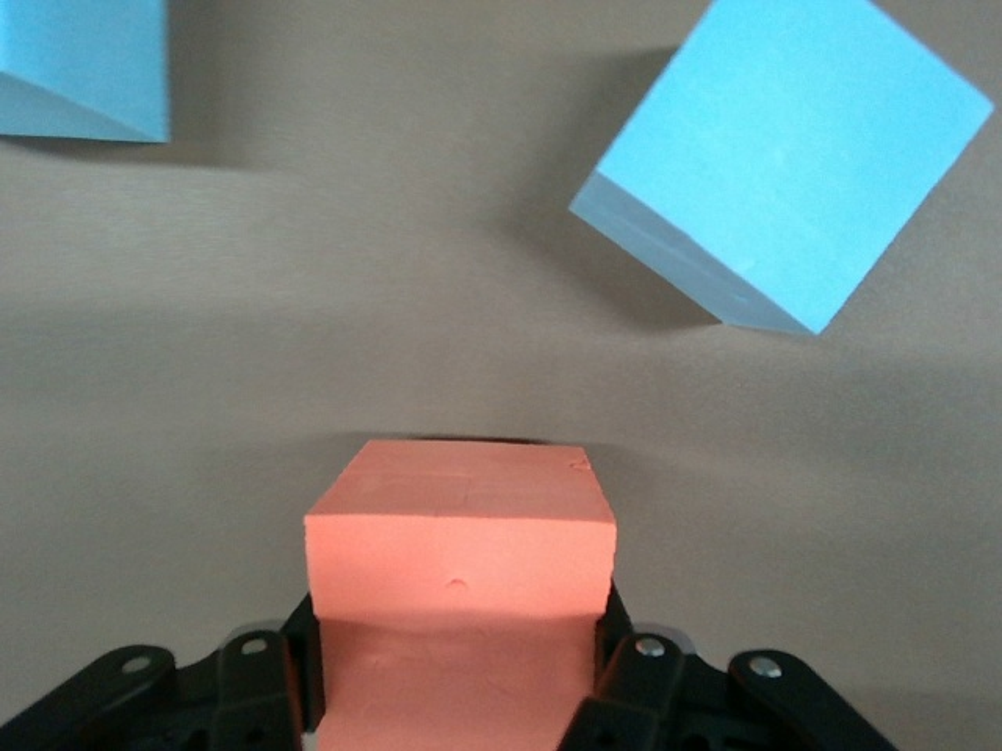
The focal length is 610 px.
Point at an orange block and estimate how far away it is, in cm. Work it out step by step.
Position in the image: (461, 554)
Endpoints: (313, 596), (606, 596)
Size in the image = 606 − 313 = 293 px
Actual size ≈ 5.9 cm
Distance = focal length × actual size ÷ size in the image = 610 × 5.9 ÷ 293 = 12.3 cm
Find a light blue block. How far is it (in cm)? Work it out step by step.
Position in the image: (802, 124)
Endpoints: (667, 67), (894, 234)
Size in the image = √((894 − 667)² + (234 − 67)²) = 282 px
Actual size ≈ 6.0 cm
Distance = focal length × actual size ÷ size in the image = 610 × 6.0 ÷ 282 = 13.0 cm
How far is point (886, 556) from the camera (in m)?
0.201
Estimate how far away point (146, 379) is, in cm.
19.5
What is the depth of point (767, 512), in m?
0.199
